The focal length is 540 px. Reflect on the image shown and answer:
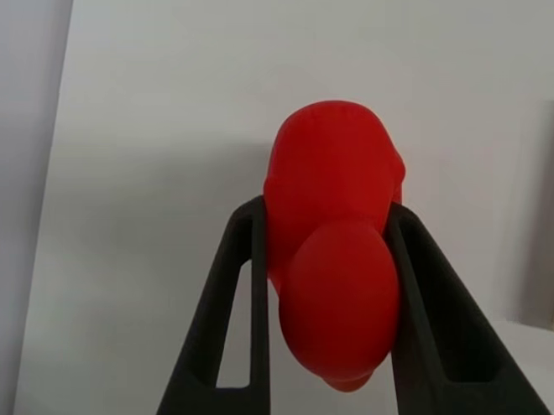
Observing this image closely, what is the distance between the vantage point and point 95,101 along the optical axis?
0.698 ft

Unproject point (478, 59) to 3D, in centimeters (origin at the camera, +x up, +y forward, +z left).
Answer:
(4.2, 15.5, -5.7)

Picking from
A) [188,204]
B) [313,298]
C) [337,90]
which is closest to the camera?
[313,298]

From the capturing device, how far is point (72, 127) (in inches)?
8.53

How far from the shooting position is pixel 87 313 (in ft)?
0.689

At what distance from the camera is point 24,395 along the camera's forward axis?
0.729ft

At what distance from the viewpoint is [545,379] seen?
14.3cm

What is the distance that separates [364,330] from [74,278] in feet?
0.506

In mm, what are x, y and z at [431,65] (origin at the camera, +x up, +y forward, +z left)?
(41, 160, -45)

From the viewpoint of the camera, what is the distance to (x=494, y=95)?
15.3 centimetres

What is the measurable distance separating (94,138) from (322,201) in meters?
0.133

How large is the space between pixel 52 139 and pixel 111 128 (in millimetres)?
30

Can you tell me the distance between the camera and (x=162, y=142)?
0.199 meters

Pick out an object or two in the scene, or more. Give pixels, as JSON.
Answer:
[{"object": "duck", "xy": [336, 243]}]

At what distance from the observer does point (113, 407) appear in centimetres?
20.3

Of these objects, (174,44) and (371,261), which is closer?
(371,261)
